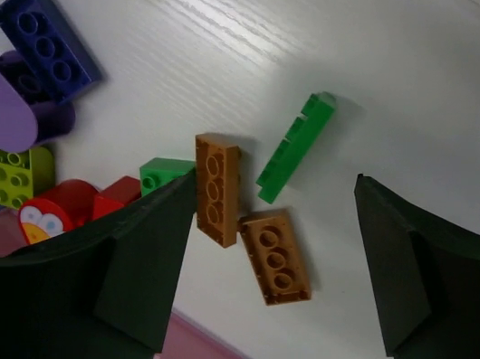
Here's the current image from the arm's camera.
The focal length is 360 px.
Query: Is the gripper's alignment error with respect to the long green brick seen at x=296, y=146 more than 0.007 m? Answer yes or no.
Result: Yes.
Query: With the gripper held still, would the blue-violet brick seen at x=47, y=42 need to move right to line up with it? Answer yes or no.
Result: Yes.
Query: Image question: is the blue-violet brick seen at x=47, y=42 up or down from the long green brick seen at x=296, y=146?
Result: up
